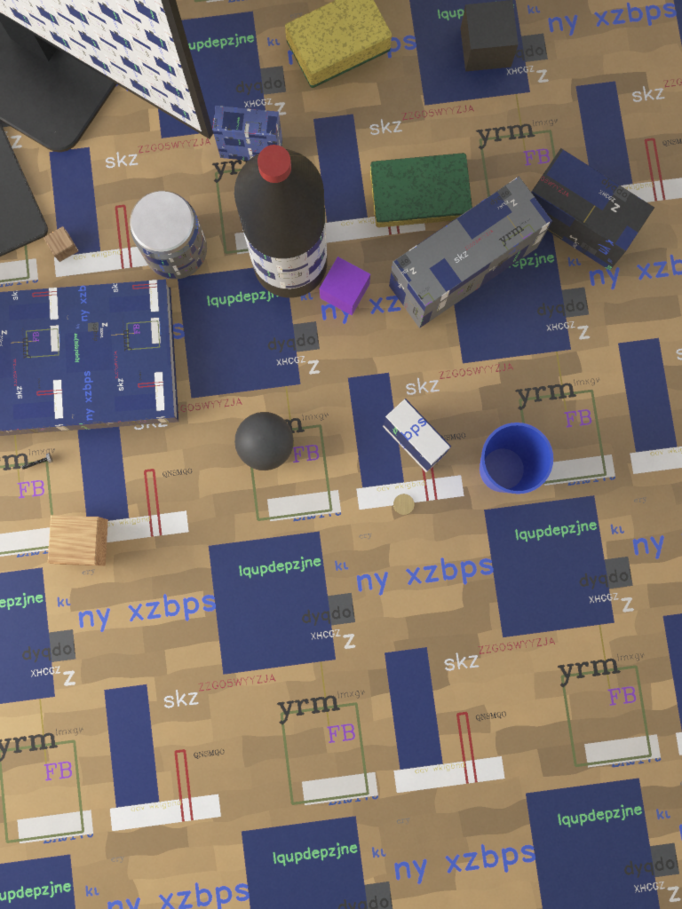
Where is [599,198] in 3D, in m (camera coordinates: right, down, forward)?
(0.291, -0.288, 1.243)

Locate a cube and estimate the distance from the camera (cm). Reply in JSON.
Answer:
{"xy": [344, 286], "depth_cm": 126.4}

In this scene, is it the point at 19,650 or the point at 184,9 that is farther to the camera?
the point at 184,9

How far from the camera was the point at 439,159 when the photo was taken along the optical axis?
1.301 metres

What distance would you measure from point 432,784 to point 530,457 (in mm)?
383

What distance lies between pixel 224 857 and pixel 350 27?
3.173 ft

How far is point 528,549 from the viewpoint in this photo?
1.270 metres

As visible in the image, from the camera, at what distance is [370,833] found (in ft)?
4.041

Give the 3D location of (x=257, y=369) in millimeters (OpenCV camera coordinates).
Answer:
(-98, -100, 1296)

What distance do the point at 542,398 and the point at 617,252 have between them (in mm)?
185

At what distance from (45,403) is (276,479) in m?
0.276

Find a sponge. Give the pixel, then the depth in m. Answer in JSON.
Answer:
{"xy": [420, 189], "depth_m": 1.296}

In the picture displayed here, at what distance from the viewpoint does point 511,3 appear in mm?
1292

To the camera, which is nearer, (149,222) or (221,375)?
(149,222)

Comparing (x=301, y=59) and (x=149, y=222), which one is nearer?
(x=149, y=222)

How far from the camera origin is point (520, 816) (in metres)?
1.234

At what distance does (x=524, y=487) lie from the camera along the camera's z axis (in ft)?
3.959

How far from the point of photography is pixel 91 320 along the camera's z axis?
4.161 ft

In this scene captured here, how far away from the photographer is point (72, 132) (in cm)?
132.2
